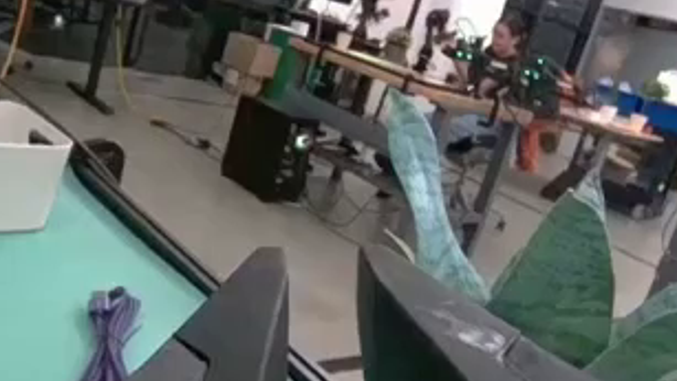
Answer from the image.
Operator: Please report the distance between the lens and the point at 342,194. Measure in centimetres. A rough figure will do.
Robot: about 414 centimetres
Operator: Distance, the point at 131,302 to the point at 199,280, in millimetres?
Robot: about 86 millimetres
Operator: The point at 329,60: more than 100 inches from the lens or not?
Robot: yes
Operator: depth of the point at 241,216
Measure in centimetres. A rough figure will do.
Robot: about 347 centimetres
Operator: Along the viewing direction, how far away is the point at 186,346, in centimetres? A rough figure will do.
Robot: about 7 centimetres
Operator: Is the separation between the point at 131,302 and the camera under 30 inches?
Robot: yes
